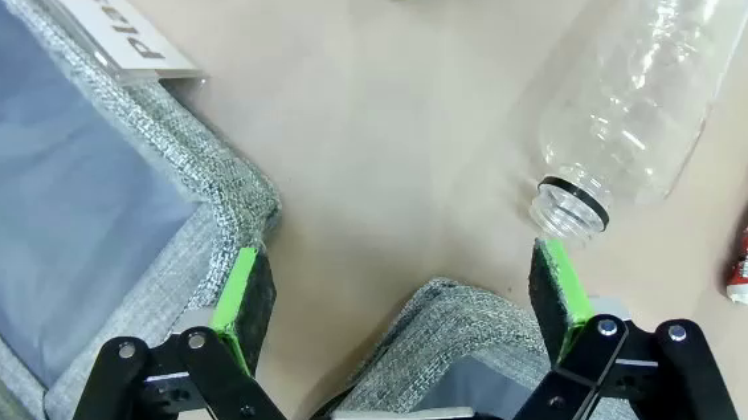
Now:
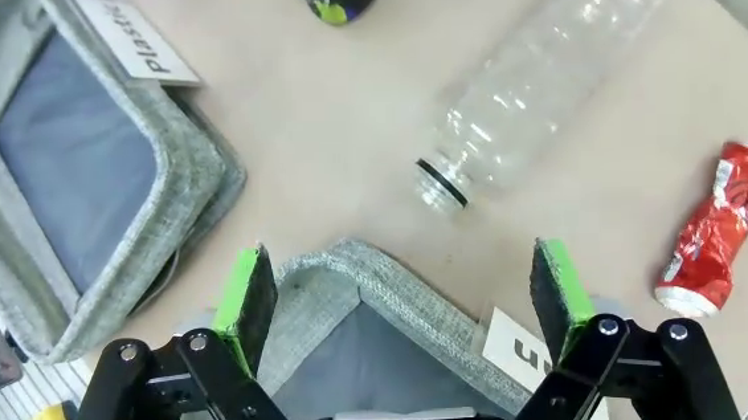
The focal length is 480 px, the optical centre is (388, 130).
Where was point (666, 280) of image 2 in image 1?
[741, 277]
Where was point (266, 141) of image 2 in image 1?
[308, 155]
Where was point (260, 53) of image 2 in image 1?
[287, 30]
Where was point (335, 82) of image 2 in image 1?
[400, 73]
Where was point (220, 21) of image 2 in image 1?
out of view
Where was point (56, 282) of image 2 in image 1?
[5, 370]
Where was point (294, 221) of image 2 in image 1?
[359, 263]
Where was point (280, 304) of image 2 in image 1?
[361, 376]
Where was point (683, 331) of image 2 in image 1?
on the gripper
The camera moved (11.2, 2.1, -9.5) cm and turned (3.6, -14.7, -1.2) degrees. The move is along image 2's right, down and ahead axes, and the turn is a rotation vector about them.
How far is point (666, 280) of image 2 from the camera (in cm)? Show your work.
Match in image 1: (741, 277)
Lens distortion: too large to triangulate
Depth by eye ≈ 27.6 cm
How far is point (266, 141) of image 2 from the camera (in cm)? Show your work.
Match in image 1: (308, 155)
Lens distortion: small
Corrected for the turn = (308, 155) rotated by (-3.6, 14.7, 1.2) degrees = (431, 185)
Shift in x = 431 - 266 = 165 px
Pixels from centre = 431 - 388 = 43 px
Depth = (focal length × move right - pixels from centre × move ahead) / shift = (480 × 11.2 - 43 × (-9.5)) / 165 = (5376 - (-408.5)) / 165 = 5784.5 / 165 = 35.1 cm
